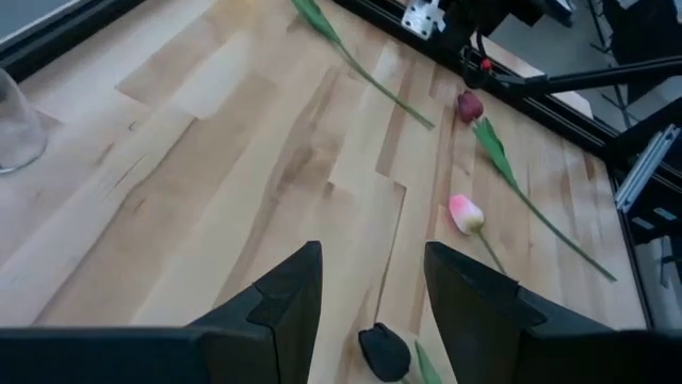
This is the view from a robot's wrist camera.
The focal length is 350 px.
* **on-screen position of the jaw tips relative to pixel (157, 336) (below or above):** above
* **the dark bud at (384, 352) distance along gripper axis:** 10.9 cm
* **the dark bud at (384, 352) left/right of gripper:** right
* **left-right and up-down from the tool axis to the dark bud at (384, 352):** 2.0 cm to the right / 14.6 cm down
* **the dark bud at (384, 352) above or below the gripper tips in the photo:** below
